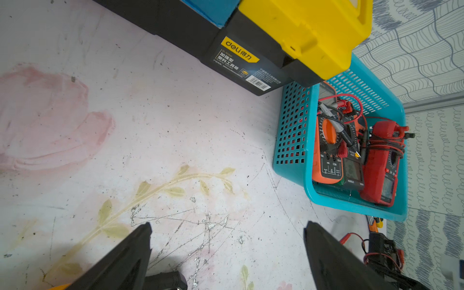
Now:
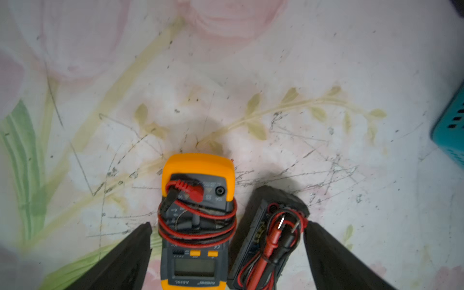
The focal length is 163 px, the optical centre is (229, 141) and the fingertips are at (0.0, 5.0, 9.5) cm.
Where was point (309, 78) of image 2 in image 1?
[157, 168]
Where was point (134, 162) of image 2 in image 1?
out of view
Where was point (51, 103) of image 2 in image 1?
out of view
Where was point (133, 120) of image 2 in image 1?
out of view
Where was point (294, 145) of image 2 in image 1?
[162, 226]
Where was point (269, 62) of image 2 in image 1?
[112, 171]
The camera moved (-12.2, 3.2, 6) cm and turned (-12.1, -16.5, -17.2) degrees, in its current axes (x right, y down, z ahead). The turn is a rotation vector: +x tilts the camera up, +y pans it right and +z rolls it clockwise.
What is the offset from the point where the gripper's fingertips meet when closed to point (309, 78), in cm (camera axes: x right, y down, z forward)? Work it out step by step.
In image 1: (157, 168)
Lens distortion: small
Without the rotation = (157, 168) rotated by (12.1, 16.5, 17.2) degrees = (208, 119)
Disparity in x = 208 − 309 = -101 px
Pixels from centre = 208 − 229 = -21 px
Depth = (focal length × move right − pixels from centre × move ahead) ÷ disparity = (163 × (-12.2) − (-21) × 6) ÷ (-101) = (-1988.6 − (-126)) ÷ (-101) = -1862.6 ÷ (-101) = 18.4 cm
Right of the camera ≈ 9.1 cm
Down from the camera ≈ -6.6 cm
From the fingertips = (right, down, depth) − fingertips = (9.1, -6.6, 18.4) − (0.0, 5.0, 9.5) = (9.1, -11.6, 8.9) cm
Would the fingertips close on that exact spot? no
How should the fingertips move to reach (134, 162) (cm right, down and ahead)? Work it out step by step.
In image 1: out of view, so can't triangulate
Depth by eye ≈ 16.7 cm
Right of the camera = (x − centre x) × depth ÷ focal length = (134 − 229) × 16.7 ÷ 163 = -9.7 cm
Down from the camera = (y − centre y) × depth ÷ focal length = (162 − 141) × 16.7 ÷ 163 = 2.2 cm
From the fingertips = (right, down, depth) − fingertips = (-9.7, 2.2, 16.7) − (0.0, 5.0, 9.5) = (-9.7, -2.8, 7.2) cm
Would the fingertips close on that exact spot? no
